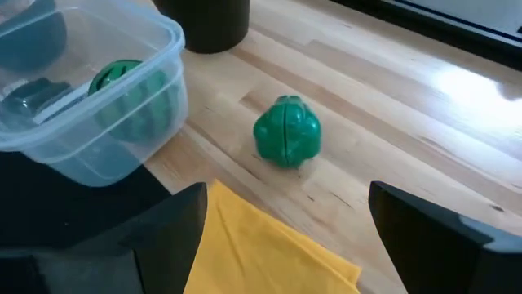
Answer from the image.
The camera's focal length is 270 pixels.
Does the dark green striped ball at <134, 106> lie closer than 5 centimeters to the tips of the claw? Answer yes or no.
No
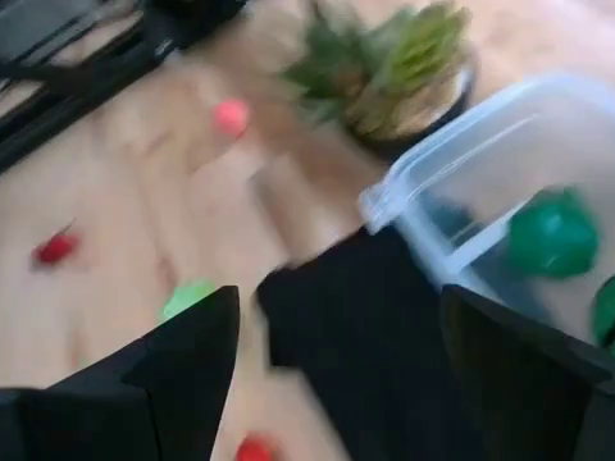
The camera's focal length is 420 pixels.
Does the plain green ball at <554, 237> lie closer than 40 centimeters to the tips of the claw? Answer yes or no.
Yes
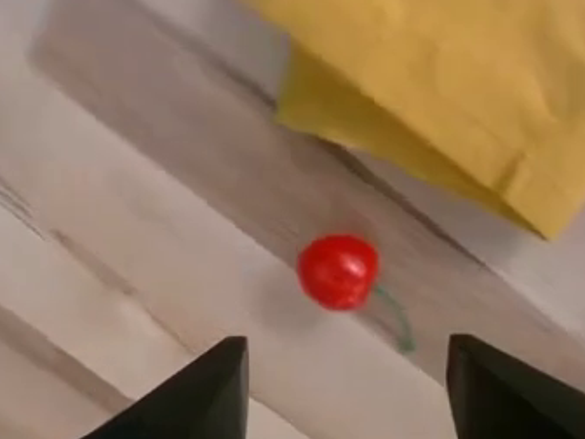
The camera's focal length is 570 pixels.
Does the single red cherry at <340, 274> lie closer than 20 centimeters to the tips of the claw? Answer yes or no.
Yes
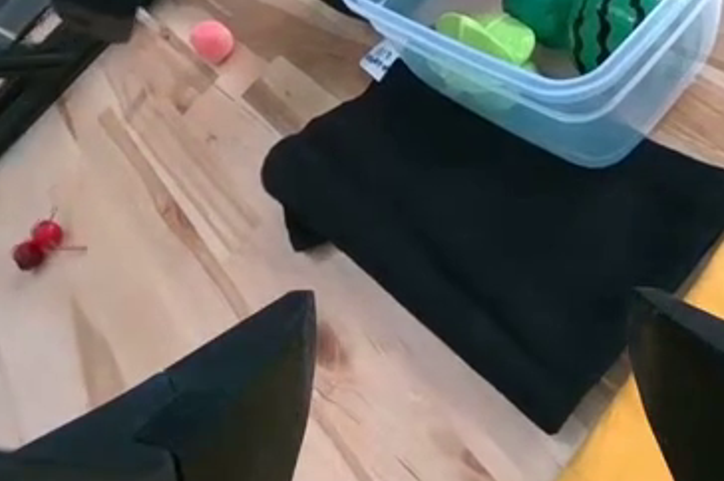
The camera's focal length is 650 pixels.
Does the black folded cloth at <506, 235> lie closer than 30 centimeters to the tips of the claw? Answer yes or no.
Yes
